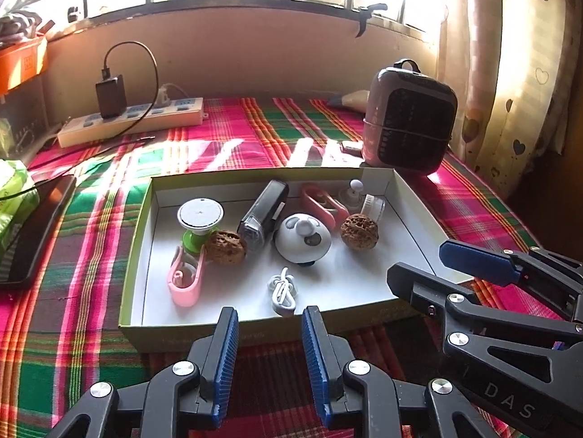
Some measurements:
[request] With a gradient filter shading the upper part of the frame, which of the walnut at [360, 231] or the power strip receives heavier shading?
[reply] the power strip
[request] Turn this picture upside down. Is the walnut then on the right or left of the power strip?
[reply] left
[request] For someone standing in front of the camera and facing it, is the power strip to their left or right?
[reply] right
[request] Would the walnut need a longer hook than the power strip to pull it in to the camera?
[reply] no
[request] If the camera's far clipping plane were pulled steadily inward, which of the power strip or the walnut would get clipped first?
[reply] the power strip
